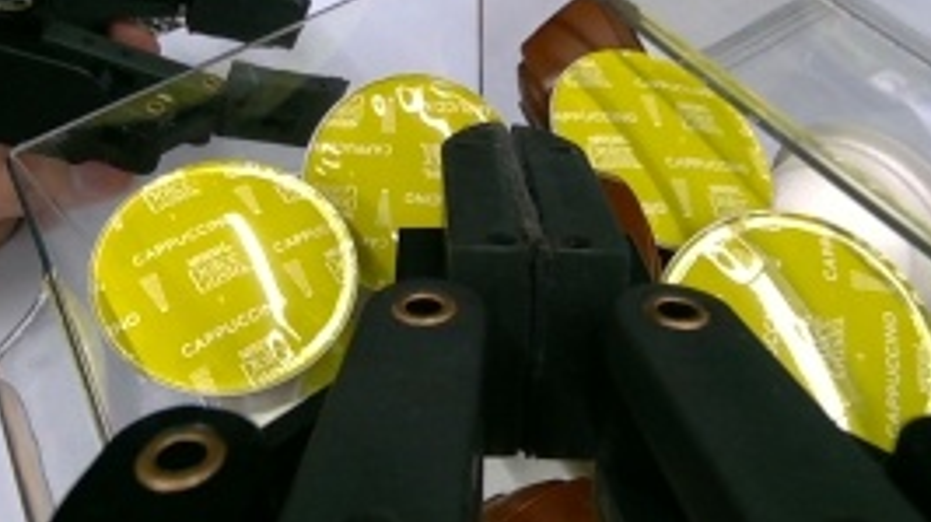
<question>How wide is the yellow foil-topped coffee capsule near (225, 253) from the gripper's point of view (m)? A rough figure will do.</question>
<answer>0.05 m.</answer>
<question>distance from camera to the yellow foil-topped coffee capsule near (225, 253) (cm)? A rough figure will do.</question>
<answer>15 cm.</answer>
